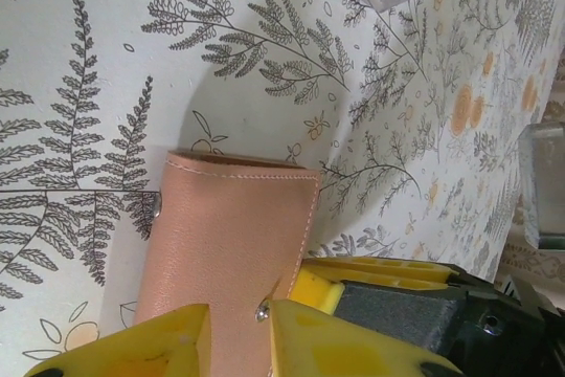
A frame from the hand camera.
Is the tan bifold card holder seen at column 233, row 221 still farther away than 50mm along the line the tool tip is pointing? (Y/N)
N
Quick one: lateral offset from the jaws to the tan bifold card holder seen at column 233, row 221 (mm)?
left: 2
